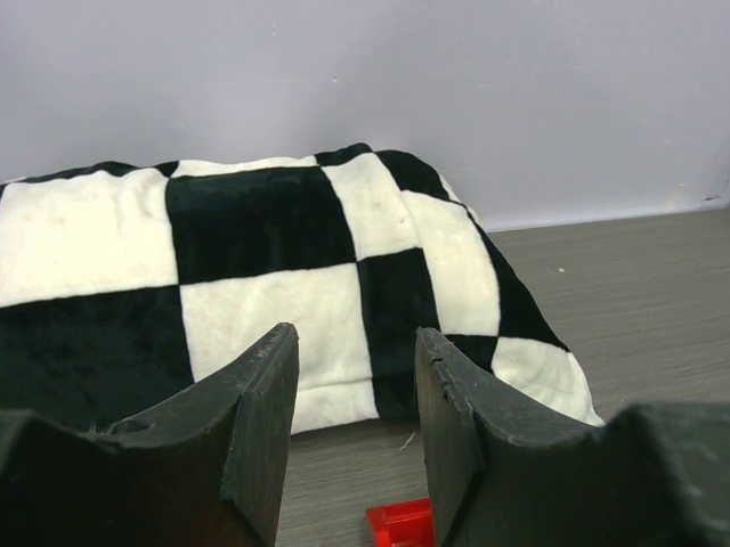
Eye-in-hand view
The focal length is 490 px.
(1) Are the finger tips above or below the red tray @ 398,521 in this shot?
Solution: In the shot, the finger tips are above the red tray @ 398,521.
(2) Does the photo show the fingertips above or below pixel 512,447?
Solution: In the photo, the fingertips are above pixel 512,447.
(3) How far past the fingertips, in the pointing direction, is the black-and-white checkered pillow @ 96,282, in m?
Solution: Moving straight along its axis, the tool tip reaches the level of the black-and-white checkered pillow @ 96,282 after 0.158 m.
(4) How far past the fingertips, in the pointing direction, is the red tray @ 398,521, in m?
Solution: Moving straight along its axis, the tool tip reaches the level of the red tray @ 398,521 after 0.016 m.
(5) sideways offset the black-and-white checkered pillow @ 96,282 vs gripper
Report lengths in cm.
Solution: Compared with the fingertips, the black-and-white checkered pillow @ 96,282 sits off to the side by 20.3 cm to the left.
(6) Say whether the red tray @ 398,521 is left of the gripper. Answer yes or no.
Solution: No
